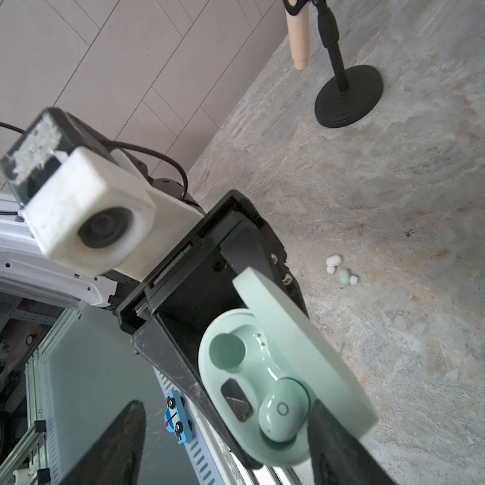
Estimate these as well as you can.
I need to line up with the mint green case at pixel (270,378). How far sideways (cm)? Leave out the unit. Count right as positive. Answer: 1.8
Robot self-check: advance 3 cm in gripper direction; still short of the mint green case at pixel (270,378)? Reply YES or NO. Answer: NO
